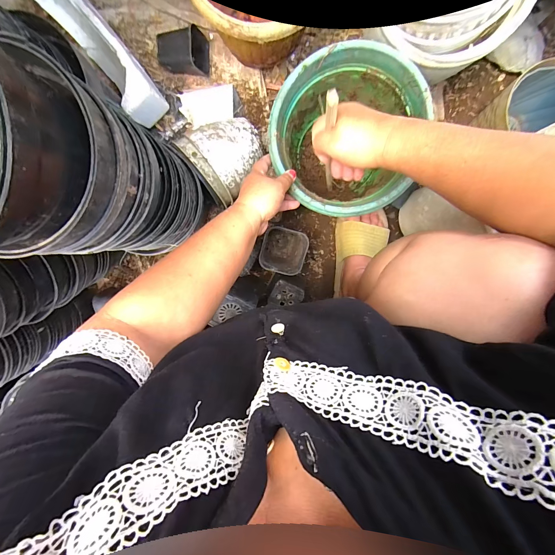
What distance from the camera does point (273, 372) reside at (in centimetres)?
19.9

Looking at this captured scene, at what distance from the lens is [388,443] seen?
0.149 meters

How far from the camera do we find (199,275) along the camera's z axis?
12.24 inches

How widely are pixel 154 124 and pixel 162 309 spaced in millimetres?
468

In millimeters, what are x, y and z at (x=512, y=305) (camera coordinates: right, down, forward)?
(163, 19, 193)

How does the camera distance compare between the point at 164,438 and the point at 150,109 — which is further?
the point at 150,109

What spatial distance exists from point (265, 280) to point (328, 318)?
1.335 ft

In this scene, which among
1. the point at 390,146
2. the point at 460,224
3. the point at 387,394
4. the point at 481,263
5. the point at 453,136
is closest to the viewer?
the point at 387,394

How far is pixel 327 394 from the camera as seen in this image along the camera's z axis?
0.182 meters

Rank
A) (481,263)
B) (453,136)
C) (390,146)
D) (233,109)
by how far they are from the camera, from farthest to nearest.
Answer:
1. (233,109)
2. (390,146)
3. (453,136)
4. (481,263)

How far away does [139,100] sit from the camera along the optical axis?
50.5cm

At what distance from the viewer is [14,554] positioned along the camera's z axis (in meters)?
0.108

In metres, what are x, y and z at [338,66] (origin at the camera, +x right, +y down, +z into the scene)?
(0.092, -0.323, 0.425)

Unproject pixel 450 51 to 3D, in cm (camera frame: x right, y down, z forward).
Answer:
(24.7, -32.2, 39.7)

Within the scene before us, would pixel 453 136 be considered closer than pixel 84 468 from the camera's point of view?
No

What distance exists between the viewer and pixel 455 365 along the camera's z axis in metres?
0.171

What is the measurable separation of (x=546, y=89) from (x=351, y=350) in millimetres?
607

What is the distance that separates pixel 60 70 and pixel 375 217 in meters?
0.528

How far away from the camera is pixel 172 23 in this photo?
55.0cm

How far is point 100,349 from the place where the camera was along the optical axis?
0.747 ft

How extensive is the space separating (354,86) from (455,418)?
0.521 meters

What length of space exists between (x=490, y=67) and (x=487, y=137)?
49.1 centimetres

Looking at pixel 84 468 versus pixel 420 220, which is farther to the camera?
pixel 420 220
